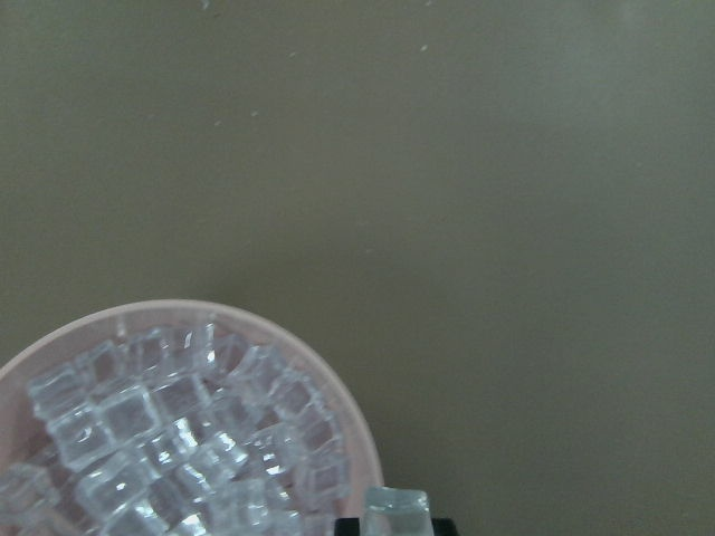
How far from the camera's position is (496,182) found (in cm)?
36.1

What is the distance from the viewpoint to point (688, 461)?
350 mm

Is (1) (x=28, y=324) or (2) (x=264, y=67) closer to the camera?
(1) (x=28, y=324)

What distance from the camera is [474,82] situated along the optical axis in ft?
1.211

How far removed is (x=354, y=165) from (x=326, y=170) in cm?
1.9

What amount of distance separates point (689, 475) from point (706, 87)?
281 mm

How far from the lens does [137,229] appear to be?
0.333m

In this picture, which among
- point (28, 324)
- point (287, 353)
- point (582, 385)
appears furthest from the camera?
point (582, 385)

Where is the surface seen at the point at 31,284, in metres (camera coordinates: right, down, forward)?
(-0.203, 0.008, 0.322)

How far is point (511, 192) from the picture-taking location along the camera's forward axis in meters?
0.362

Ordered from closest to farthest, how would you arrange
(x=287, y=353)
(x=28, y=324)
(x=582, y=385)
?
(x=287, y=353) < (x=28, y=324) < (x=582, y=385)

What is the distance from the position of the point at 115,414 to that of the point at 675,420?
351 millimetres

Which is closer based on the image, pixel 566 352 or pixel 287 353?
pixel 287 353

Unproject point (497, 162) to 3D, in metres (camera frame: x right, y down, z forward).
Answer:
(0.098, -0.076, 0.363)

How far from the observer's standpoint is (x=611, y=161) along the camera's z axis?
1.221 ft

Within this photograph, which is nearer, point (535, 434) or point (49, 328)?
point (49, 328)

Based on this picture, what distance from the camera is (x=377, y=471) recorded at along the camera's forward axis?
234 millimetres

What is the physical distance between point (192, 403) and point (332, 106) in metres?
0.213

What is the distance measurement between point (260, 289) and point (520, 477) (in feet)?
0.681

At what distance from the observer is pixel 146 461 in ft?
0.845

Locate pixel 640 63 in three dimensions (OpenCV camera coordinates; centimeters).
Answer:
(21.0, -15.5, 38.4)

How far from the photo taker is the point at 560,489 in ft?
1.112

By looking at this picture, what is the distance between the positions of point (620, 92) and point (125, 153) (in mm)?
350
